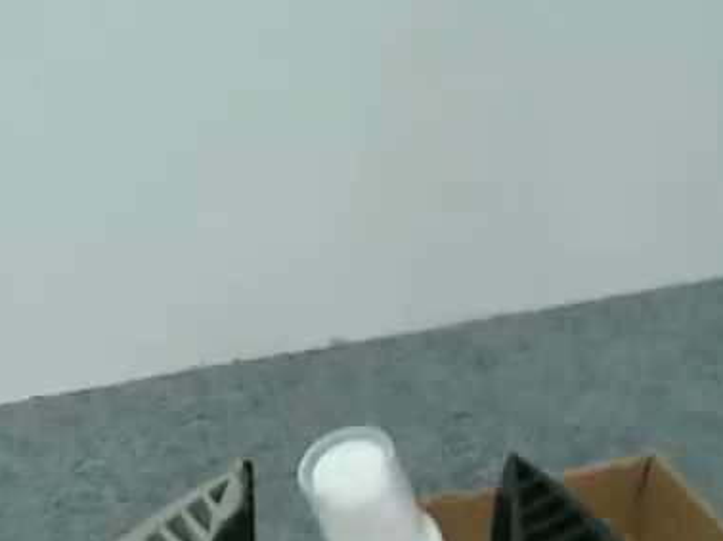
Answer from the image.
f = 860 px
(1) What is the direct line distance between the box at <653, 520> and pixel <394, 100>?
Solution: 300mm
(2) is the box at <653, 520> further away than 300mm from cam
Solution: yes
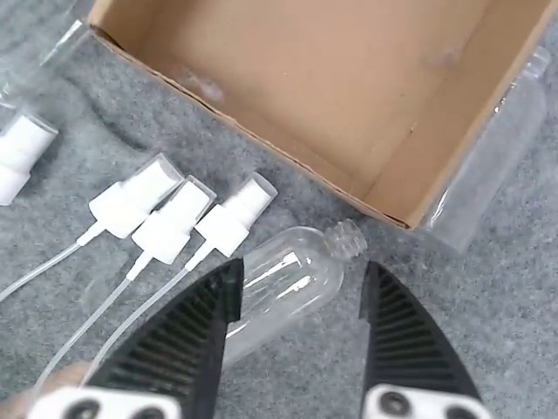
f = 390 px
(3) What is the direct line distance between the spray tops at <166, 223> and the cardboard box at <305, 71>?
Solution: 105mm
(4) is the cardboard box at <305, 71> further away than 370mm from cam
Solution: no
